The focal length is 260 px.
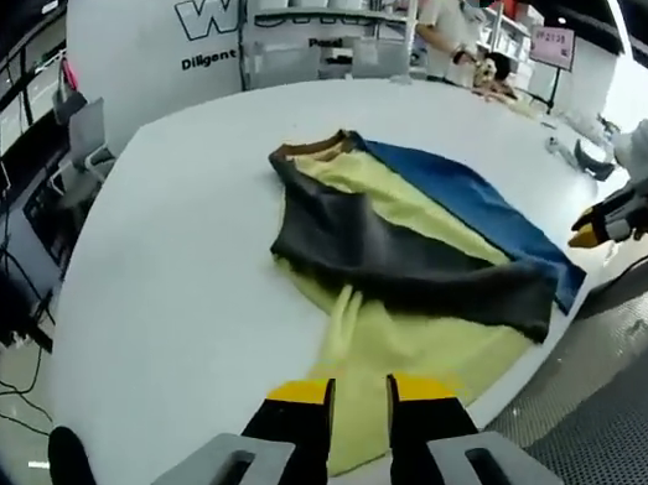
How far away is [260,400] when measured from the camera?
6.42 inches

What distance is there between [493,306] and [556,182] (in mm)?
456

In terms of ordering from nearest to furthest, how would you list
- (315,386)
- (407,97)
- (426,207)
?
(315,386)
(426,207)
(407,97)

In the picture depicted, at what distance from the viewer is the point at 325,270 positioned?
0.740 ft

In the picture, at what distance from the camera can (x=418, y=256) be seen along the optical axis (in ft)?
0.81

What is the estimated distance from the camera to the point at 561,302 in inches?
7.68

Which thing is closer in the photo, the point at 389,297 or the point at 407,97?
the point at 389,297

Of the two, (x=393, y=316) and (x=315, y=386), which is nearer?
(x=315, y=386)

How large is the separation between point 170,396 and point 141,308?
0.340 feet

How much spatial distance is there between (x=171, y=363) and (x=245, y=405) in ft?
0.26

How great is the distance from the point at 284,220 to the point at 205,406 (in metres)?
0.20

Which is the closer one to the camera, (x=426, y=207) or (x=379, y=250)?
(x=379, y=250)

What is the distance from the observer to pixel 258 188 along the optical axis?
35.6 centimetres

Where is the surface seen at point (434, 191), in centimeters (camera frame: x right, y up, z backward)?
(15.0, 7.3, -33.6)

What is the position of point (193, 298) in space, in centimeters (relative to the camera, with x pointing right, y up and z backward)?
(-12.7, -5.2, -22.9)

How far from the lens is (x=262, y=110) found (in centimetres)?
66.0

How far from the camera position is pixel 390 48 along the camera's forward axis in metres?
1.92

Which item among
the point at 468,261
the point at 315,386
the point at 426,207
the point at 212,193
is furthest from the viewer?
the point at 212,193

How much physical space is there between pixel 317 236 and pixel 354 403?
6.17 inches

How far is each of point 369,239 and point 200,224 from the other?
211mm

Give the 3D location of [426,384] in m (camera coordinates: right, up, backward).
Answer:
(0.040, -0.057, -0.089)

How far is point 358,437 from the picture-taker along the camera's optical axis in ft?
0.46

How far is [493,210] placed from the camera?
0.31 m
